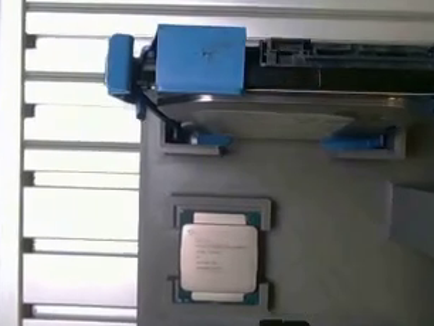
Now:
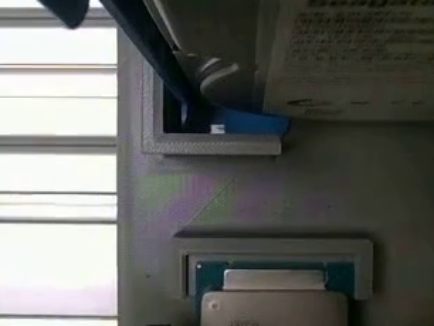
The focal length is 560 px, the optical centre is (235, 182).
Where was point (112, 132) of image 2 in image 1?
[138, 141]
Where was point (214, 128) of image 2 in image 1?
[192, 140]
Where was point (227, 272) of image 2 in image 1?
[196, 214]
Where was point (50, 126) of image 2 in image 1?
[103, 137]
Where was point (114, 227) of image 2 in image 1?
[137, 192]
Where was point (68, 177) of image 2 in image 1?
[113, 164]
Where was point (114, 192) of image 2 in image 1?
[138, 173]
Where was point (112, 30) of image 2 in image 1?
hidden
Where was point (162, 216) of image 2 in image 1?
[163, 185]
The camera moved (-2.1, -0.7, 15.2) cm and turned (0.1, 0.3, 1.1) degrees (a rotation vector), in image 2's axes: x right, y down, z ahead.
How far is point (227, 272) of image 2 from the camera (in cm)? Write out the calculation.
Match in image 1: (196, 214)
Lens distortion: small
Corrected for the turn = (196, 214) rotated by (-0.1, -0.3, -1.1) degrees = (194, 216)
Disparity in y = 216 - 272 = -56 px
Pixels from centre = 216 - 182 = 34 px
Depth = (focal length * move down - pixels from centre * move ahead) / disparity = (560 * (-0.7) - 34 * 15.2) / (-56) = (-392 - 516.8) / (-56) = -908.8 / (-56) = 16.2 cm
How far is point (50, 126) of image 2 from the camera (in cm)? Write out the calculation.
Match in image 1: (103, 137)
Lens distortion: small
Corrected for the turn = (103, 137) rotated by (-0.1, -0.3, -1.1) degrees = (99, 141)
Disparity in x = 99 - 50 = 49 px
Pixels from centre = 99 - 235 = -136 px
Depth = (focal length * move right - pixels from centre * move ahead) / disparity = (560 * (-2.1) - (-136) * 15.2) / 49 = (-1176 - (-2067.2)) / 49 = 891.2 / 49 = 18.2 cm
